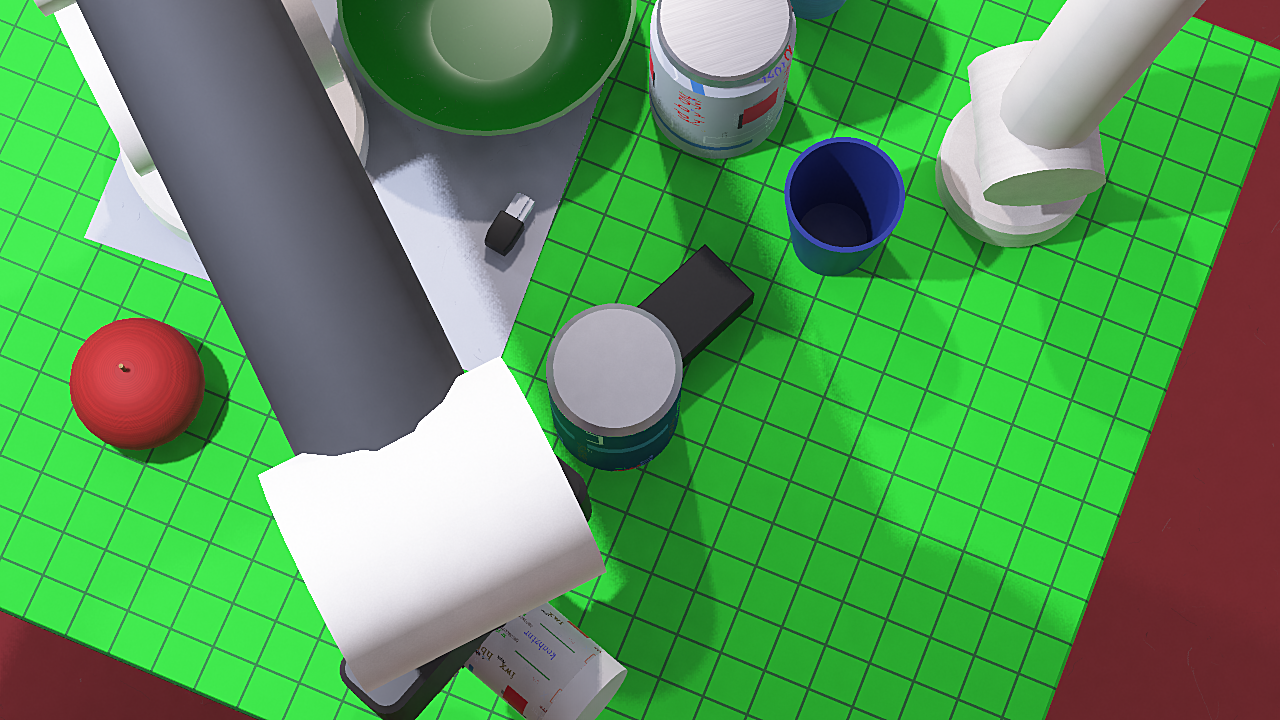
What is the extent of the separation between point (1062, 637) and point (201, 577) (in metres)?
0.494

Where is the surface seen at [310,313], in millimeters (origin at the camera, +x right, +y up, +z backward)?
(-143, 20, -1031)

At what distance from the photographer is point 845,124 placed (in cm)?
142.2

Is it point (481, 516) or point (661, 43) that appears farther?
point (661, 43)

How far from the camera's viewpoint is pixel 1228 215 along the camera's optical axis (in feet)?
4.626

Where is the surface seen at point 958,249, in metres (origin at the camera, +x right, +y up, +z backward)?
(0.189, 0.066, -1.405)

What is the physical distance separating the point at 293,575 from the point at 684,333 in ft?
0.867

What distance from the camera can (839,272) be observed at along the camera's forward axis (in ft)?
4.545

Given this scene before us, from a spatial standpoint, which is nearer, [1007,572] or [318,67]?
[318,67]

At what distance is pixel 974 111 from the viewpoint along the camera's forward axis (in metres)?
1.321

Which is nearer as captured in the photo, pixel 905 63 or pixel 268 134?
pixel 268 134

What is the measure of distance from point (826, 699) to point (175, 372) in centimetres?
41.1

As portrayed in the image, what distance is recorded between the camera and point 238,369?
4.548ft

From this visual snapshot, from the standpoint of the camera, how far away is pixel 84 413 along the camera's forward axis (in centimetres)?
132.6

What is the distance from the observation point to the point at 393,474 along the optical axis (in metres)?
1.014

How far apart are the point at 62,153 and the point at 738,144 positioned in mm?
404

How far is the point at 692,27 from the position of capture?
50.94 inches
